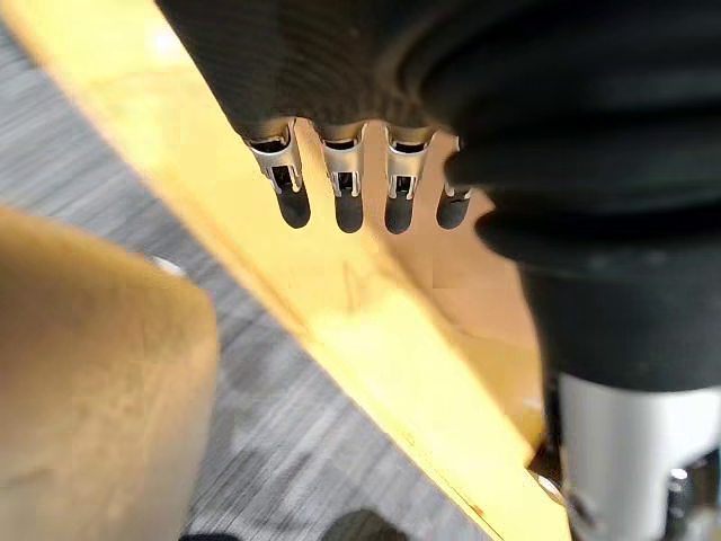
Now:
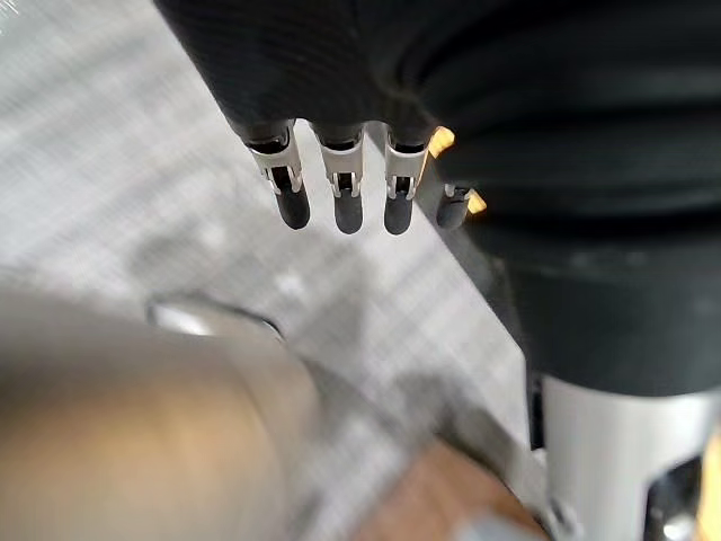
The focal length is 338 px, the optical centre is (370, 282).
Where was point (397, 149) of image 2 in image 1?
on the gripper
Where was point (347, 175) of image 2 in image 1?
on the gripper
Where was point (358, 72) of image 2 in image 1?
on the gripper
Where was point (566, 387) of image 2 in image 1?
on the gripper
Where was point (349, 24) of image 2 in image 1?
on the gripper
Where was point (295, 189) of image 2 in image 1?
on the gripper
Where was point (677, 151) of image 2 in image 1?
on the gripper
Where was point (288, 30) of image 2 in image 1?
on the gripper
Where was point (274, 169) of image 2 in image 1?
on the gripper
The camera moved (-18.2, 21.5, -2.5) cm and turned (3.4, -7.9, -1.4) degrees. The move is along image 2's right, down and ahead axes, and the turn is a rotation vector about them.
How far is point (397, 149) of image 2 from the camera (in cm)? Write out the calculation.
In image 1: it moves with the camera, so can't triangulate
Depth: about 13.1 cm
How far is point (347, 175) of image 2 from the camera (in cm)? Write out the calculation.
In image 1: it moves with the camera, so can't triangulate
Depth: about 15.6 cm
